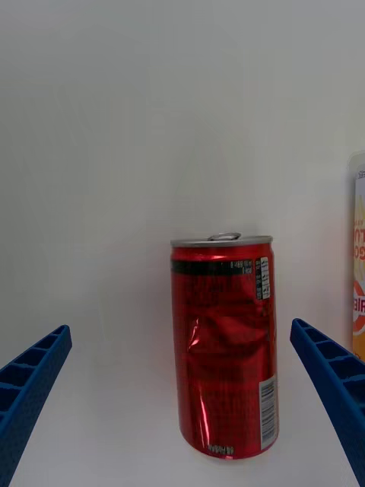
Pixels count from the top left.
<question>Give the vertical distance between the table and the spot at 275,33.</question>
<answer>~0 mm</answer>
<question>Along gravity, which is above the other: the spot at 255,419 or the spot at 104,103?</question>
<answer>the spot at 255,419</answer>
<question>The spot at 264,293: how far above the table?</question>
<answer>~52 mm</answer>
